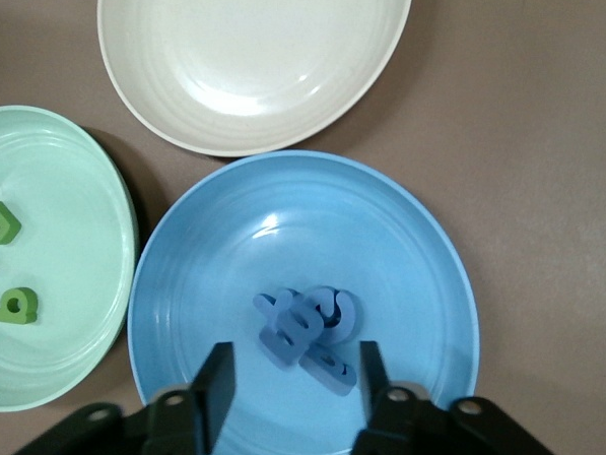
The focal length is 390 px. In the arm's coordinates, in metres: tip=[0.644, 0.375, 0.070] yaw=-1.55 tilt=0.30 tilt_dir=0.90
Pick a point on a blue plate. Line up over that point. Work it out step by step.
Blue plate: pixel (297, 219)
Where the gripper would land: (323, 331)
Gap right in the picture ≈ -0.019 m
Gap up in the picture ≈ 0.062 m
Picture right, in the arm's axes = (cos(yaw), sin(yaw)) = (cos(-1.55), sin(-1.55)) = (0.021, -1.000)
Picture up, in the arm's axes = (-sin(yaw), cos(yaw)) = (1.000, 0.021)
Move = gap right * picture right + gap up * picture up = -0.019 * (0.021, -1.000) + 0.062 * (1.000, 0.021) = (0.062, 0.020) m
Target = tip + move = (0.644, 0.375) + (0.062, 0.020) = (0.706, 0.395) m
Length of the move = sqrt(0.062^2 + 0.020^2) = 0.065 m
Already lined up (within 0.02 m)? 0.065 >= 0.02, so no
